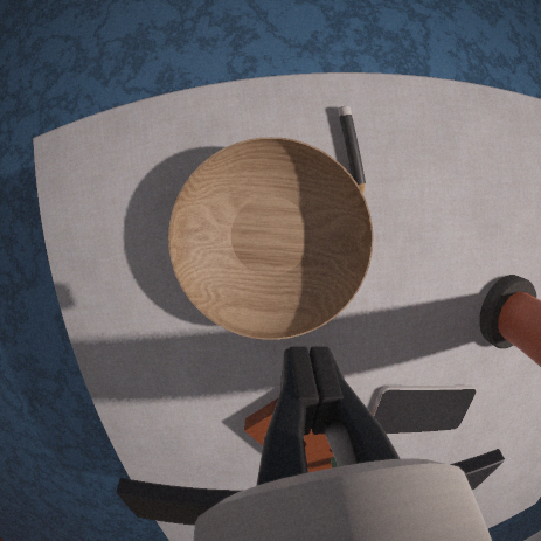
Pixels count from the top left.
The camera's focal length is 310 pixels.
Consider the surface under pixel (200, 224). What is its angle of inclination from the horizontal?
33°

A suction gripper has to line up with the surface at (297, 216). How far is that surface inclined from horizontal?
1°

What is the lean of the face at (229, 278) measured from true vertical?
63°

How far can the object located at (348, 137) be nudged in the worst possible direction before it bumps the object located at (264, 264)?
2 centimetres

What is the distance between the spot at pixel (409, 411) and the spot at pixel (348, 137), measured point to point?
31 centimetres

